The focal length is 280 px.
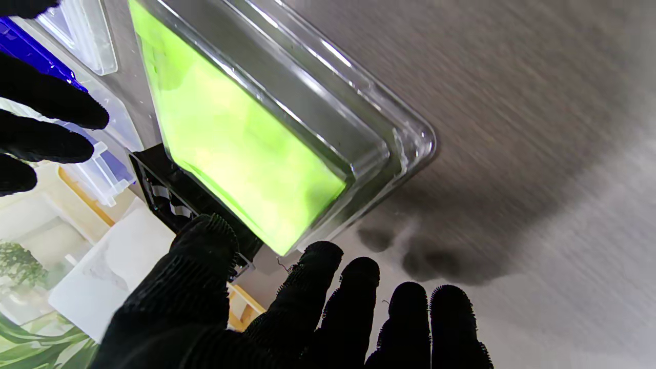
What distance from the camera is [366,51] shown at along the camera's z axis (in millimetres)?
96

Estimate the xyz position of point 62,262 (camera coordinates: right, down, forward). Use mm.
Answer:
(-434, 112, 466)

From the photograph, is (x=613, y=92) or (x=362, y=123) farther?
(x=362, y=123)

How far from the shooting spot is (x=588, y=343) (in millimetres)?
125

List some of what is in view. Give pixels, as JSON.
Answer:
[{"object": "green-topped clear container", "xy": [246, 138]}]

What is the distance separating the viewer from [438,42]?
0.081 meters

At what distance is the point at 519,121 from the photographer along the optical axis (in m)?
0.082

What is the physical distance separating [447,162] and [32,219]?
2.156 feet

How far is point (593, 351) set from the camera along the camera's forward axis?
0.126m

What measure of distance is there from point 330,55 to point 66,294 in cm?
57.8

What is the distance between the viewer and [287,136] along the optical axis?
0.362 feet

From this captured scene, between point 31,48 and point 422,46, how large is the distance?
342 mm

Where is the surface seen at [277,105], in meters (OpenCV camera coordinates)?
(-0.017, -0.035, 0.109)

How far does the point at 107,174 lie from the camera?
29.8cm

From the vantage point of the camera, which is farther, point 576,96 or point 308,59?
point 308,59

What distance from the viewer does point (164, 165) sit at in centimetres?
23.2

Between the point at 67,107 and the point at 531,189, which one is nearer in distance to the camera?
the point at 531,189

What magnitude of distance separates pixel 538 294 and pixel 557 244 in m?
0.035
